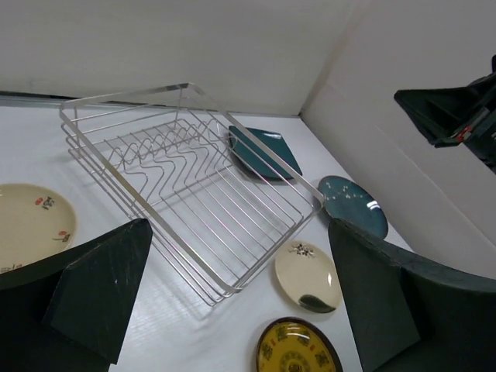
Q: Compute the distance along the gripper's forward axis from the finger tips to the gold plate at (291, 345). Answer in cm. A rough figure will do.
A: 3 cm
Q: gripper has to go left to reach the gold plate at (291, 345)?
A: no
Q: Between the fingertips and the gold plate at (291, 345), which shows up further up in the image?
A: the fingertips
